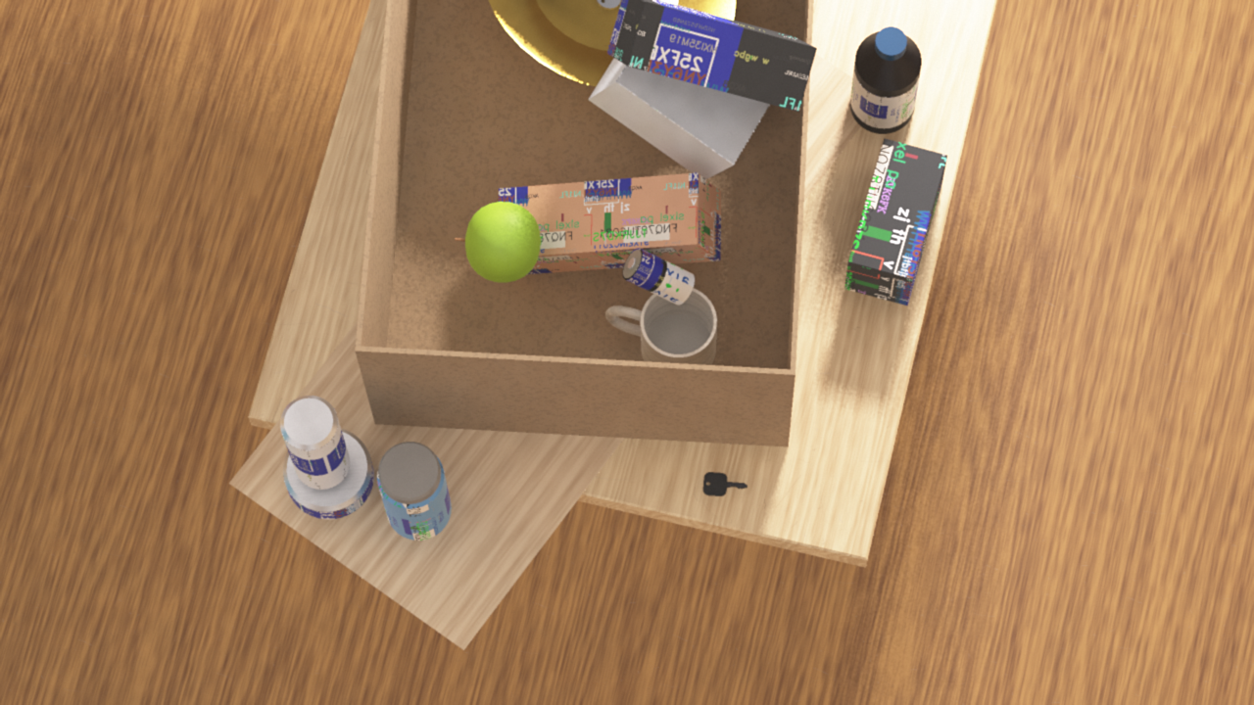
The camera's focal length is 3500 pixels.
range to the jar at (413,491) (meters): 3.23
the battery at (658,276) observed depth (meters): 3.30
the box at (895,221) camera depth (meters): 3.37
the spot at pixel (402,411) z distance from camera (meters): 3.34
depth of the spot at pixel (595,70) (meters): 3.38
distance camera to the spot at pixel (206,388) (meters): 4.30
sensor-to-spot at pixel (427,397) distance (meters): 3.30
